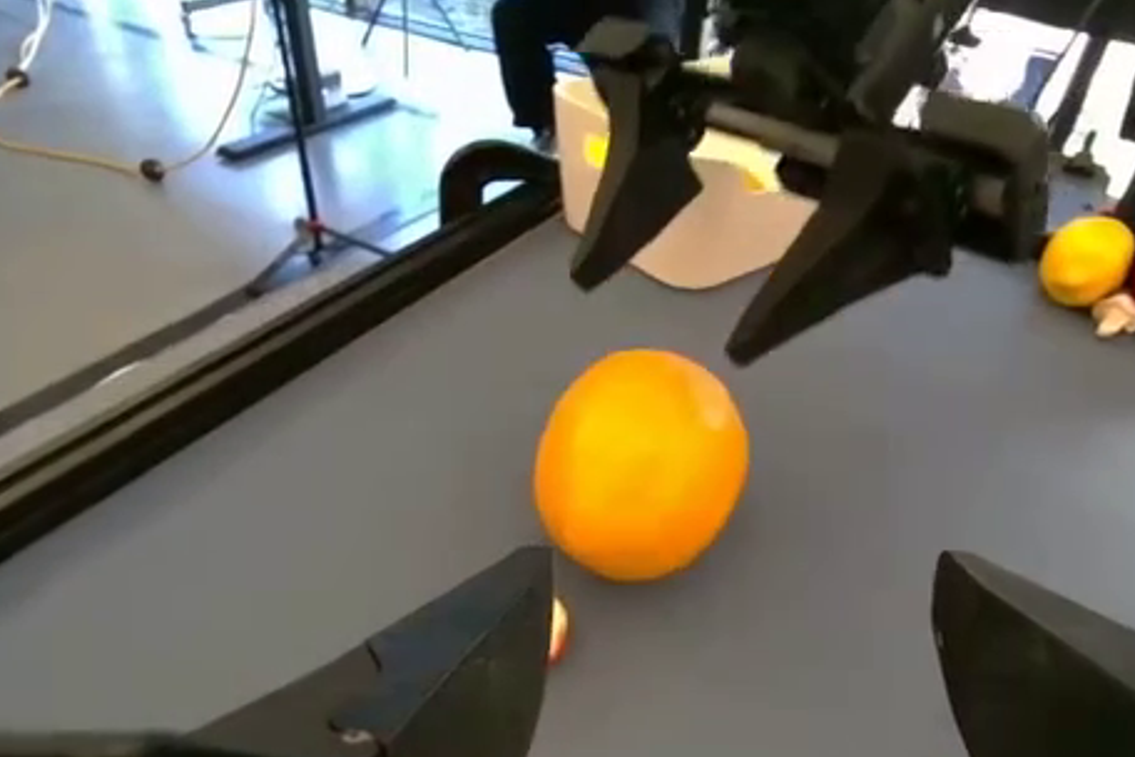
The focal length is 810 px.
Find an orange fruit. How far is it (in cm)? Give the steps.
Location: (640, 466)
Opposite edges: (588, 568), (692, 361)
Size in pixels = √((692 − 588)² + (568 − 361)²) = 232 px
Physical size ≈ 8.0 cm
Distance from the camera = focal length × physical size / size in pixels = 810 × 8.0 / 232 = 27.9 cm
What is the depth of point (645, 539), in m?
0.259
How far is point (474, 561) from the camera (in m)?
0.298
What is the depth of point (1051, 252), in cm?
50.5
